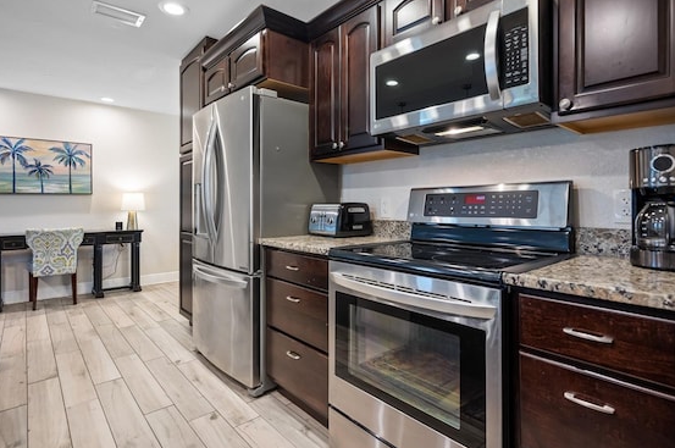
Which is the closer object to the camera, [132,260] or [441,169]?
[441,169]

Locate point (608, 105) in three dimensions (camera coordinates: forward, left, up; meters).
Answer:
(1.17, -0.89, 0.39)

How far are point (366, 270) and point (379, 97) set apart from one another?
89cm

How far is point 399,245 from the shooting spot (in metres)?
1.81

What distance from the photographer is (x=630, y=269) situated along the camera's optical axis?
1091 millimetres

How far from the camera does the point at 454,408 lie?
1187 millimetres

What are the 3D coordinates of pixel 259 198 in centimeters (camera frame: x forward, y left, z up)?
(213, 46, 15)

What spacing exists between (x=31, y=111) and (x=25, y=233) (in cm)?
151

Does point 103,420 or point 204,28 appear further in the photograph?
point 204,28

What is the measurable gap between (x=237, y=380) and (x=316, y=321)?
851 mm

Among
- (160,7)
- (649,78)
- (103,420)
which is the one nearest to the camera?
(649,78)

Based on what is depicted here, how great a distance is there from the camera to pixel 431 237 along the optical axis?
1.87 m

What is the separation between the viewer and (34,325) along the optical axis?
11.7ft

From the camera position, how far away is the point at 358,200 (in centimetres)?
247

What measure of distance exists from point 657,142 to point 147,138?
5.67m

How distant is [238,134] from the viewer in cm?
220

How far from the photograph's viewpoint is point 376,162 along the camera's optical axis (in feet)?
7.69

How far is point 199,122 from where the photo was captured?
8.63 feet

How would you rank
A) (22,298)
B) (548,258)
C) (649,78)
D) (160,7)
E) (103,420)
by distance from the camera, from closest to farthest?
(649,78), (548,258), (103,420), (160,7), (22,298)

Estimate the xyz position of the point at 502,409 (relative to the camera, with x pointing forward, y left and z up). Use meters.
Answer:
(1.05, -0.49, -0.55)

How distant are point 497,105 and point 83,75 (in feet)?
13.8

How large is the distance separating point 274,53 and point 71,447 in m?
2.33

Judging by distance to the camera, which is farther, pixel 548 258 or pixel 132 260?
pixel 132 260
